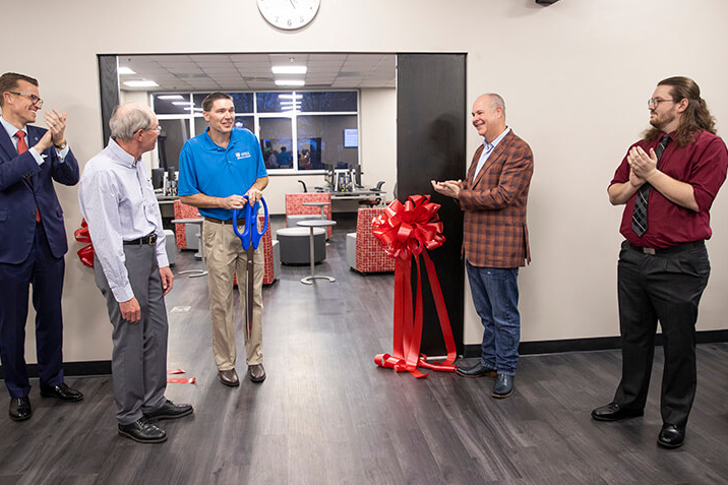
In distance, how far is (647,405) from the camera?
316cm

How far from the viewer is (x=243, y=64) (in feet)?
31.5

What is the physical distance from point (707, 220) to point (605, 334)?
1674 millimetres

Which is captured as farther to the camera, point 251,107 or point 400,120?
point 251,107

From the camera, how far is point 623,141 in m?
3.96

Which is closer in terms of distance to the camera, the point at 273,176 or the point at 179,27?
the point at 179,27

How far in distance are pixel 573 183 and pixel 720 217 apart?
3.92 ft

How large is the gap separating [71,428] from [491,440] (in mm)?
2227

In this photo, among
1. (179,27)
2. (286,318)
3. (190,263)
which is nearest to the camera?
(179,27)

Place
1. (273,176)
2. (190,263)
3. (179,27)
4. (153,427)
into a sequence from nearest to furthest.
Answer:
1. (153,427)
2. (179,27)
3. (190,263)
4. (273,176)

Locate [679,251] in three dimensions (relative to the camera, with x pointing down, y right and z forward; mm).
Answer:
(43, 1481, 2608)

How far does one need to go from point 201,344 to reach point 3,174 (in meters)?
1.94

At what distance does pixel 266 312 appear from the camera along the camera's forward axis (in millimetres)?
5162

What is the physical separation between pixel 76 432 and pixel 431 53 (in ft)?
10.2

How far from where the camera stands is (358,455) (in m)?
2.64

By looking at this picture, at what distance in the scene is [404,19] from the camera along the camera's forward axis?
11.8 ft

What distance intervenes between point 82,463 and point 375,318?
9.05ft

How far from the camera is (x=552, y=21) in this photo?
376 cm

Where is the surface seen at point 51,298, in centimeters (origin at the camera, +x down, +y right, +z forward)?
(33, -185, 322)

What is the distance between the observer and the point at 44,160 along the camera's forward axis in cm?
298

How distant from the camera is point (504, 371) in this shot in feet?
11.0

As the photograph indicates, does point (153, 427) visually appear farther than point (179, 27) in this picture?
No

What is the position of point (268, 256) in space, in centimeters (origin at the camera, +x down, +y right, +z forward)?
(16, -107, 617)
